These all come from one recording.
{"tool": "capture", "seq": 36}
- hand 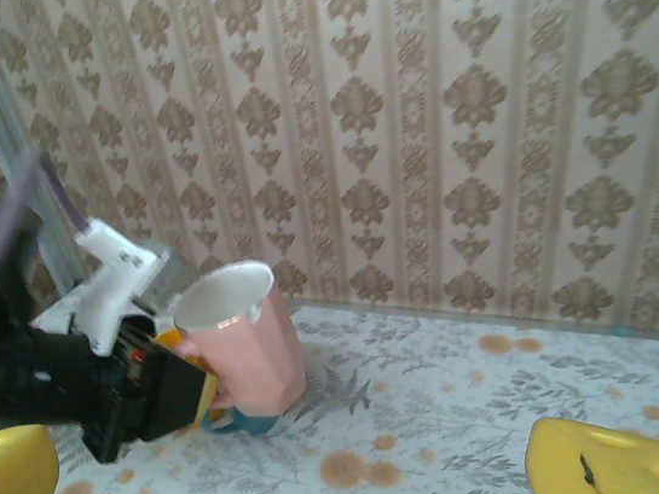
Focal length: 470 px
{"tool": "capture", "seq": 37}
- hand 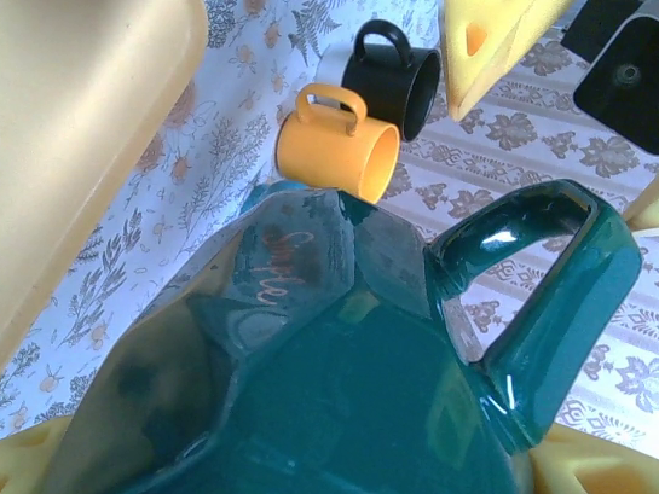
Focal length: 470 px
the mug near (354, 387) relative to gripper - Right 0.01 metres / up 0.03 metres / back 0.02 metres.
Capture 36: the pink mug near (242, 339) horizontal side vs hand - Left.
